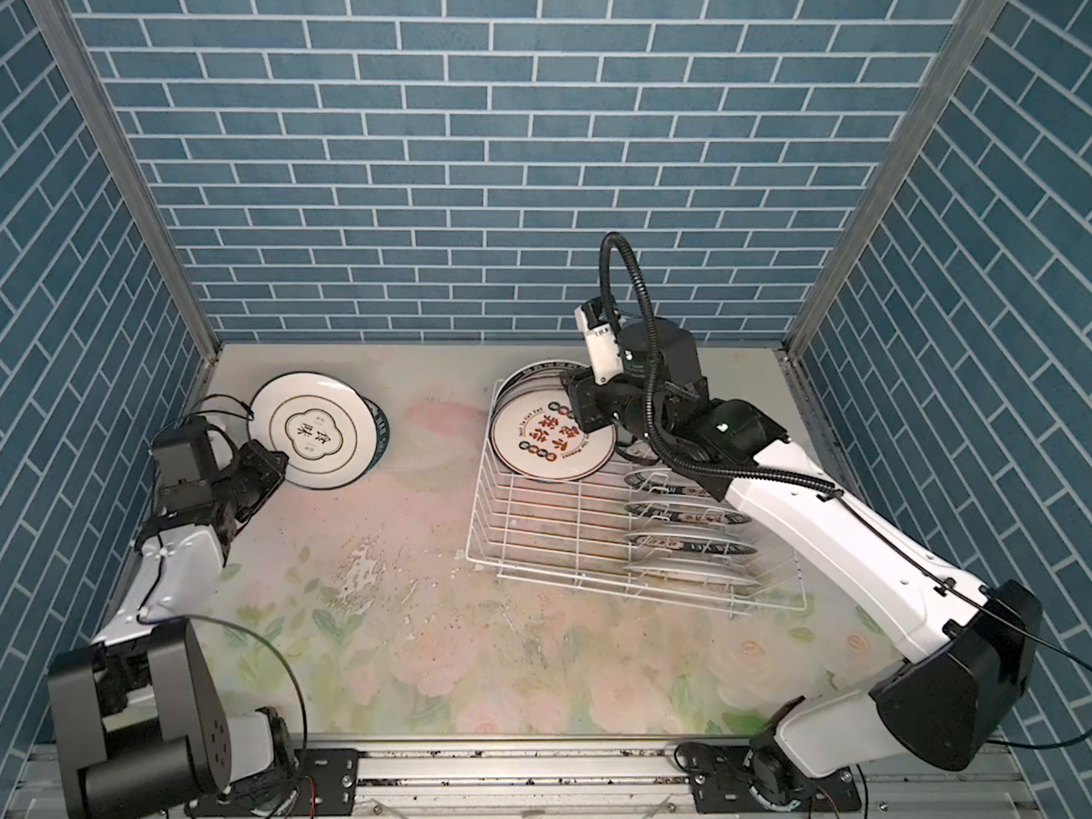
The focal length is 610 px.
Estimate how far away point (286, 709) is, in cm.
80.3
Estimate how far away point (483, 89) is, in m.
0.884
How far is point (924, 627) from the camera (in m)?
0.429
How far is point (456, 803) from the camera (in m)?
0.743
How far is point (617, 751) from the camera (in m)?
0.788
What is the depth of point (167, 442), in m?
0.668
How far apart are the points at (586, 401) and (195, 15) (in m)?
0.719
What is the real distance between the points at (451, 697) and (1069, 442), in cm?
79.2
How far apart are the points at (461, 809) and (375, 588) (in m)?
0.304
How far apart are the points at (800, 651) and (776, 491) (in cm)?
50.8
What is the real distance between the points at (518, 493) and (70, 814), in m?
0.700
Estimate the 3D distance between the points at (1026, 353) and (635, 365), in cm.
54.8
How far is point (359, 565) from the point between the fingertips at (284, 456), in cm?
20.2
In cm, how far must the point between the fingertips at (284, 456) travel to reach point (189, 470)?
22.3
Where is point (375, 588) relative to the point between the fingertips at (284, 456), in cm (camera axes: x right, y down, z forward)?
12.9, 19.8, 2.1
